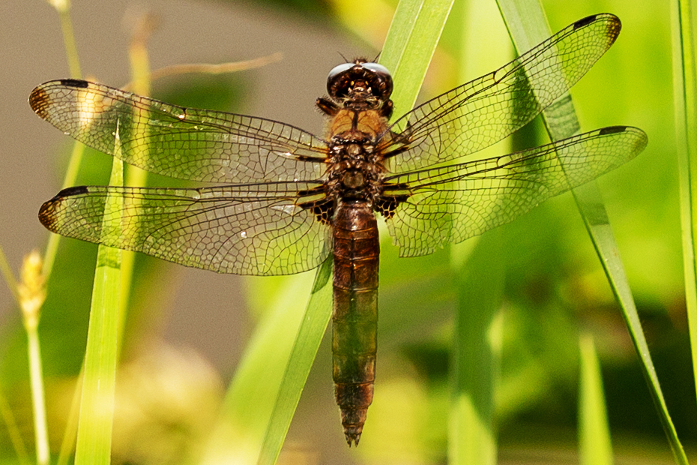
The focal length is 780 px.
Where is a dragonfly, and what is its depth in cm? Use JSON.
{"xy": [335, 180], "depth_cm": 9.1}
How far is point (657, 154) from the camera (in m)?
0.111
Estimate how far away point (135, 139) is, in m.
0.091
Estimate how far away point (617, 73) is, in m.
0.118
